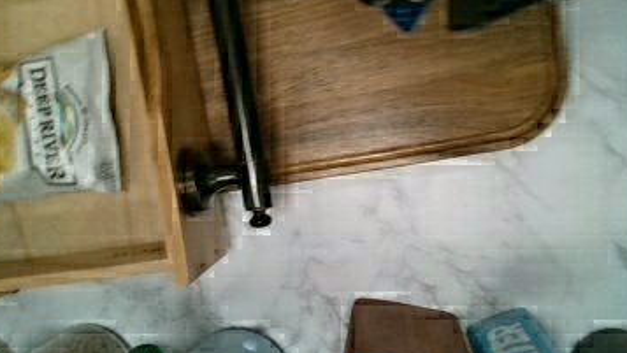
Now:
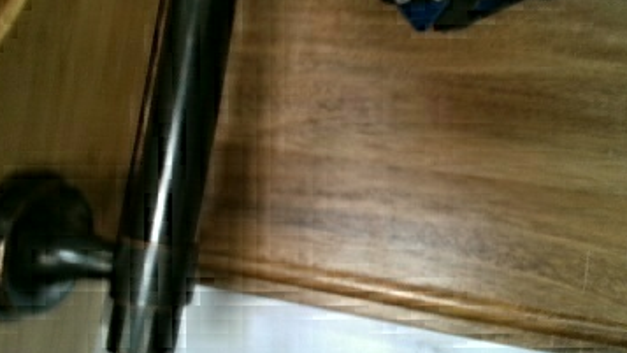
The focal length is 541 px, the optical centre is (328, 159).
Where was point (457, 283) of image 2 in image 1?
[387, 143]
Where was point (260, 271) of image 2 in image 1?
[292, 170]
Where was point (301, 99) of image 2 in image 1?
[283, 78]
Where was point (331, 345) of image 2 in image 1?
[337, 195]
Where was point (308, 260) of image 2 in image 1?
[314, 157]
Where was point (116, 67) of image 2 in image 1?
[190, 92]
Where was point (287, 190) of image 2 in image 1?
[292, 126]
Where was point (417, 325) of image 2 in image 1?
[376, 169]
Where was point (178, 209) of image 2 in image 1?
[254, 143]
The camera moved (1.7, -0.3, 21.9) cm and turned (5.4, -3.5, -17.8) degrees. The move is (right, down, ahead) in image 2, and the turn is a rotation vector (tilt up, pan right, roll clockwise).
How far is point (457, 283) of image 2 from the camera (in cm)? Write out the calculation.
Same point in image 1: (387, 143)
Lens distortion: small
Corrected for the turn = (387, 143) rotated by (-5.4, 3.5, 17.8) degrees = (415, 218)
Disparity in y = 218 - 283 = -65 px
Pixels from centre = 218 - 159 = 59 px
Depth = (focal length × move down - pixels from centre × move ahead) / disparity = (541 × (-0.3) - 59 × 21.9) / (-65) = (-162.3 - 1292.1) / (-65) = -1454.4 / (-65) = 22.4 cm
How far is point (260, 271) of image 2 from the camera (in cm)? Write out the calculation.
Same point in image 1: (292, 170)
Lens distortion: small
Corrected for the turn = (292, 170) rotated by (-5.4, 3.5, 17.8) degrees = (315, 214)
Disparity in y = 214 - 271 = -57 px
Pixels from centre = 214 - 159 = 55 px
Depth = (focal length × move down - pixels from centre × move ahead) / disparity = (541 × (-0.3) - 55 × 21.9) / (-57) = (-162.3 - 1204.5) / (-57) = -1366.8 / (-57) = 24.0 cm
